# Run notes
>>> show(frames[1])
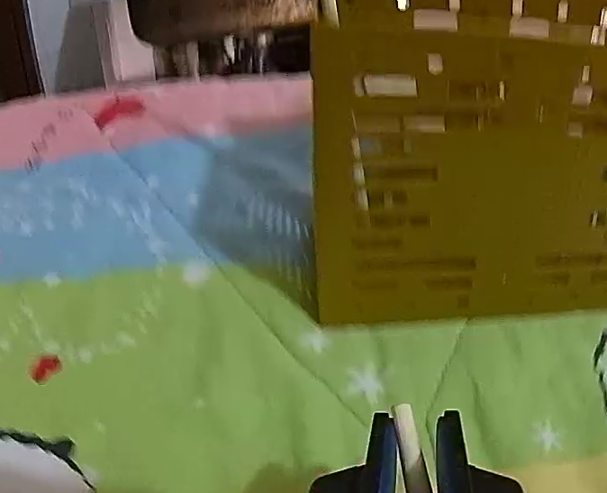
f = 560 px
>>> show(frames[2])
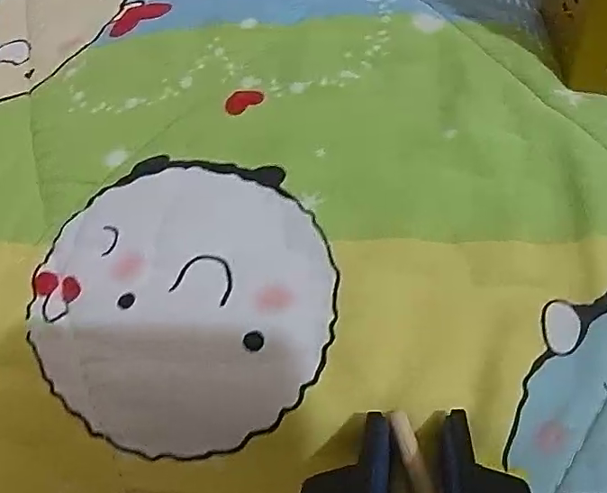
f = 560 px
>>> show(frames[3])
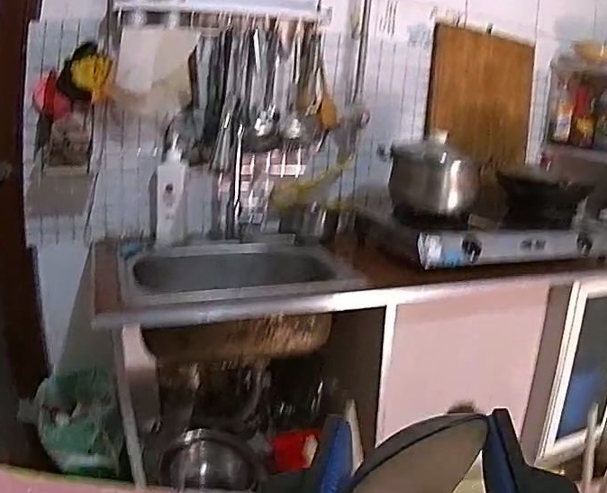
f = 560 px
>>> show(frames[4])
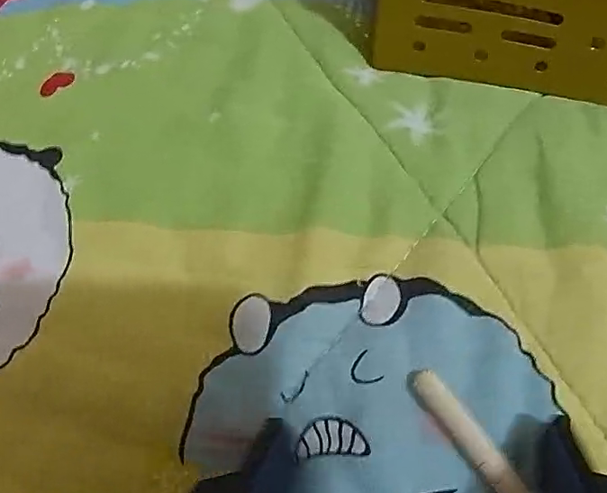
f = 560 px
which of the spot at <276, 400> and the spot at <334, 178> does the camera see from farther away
the spot at <334, 178>
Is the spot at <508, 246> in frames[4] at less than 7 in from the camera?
yep
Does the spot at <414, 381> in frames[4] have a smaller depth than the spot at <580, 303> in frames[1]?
yep
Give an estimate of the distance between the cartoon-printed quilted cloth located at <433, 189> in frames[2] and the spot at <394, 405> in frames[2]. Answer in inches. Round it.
approximately 3 in
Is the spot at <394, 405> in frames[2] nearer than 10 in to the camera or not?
yep
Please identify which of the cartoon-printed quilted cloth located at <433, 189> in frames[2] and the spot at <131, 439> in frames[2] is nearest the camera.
the spot at <131, 439> in frames[2]
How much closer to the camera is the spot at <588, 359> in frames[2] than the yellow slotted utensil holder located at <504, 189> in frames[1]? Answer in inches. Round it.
3 in
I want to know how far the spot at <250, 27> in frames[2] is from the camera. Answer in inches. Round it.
approximately 9 in
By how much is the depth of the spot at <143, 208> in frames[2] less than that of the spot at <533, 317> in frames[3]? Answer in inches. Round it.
49 in
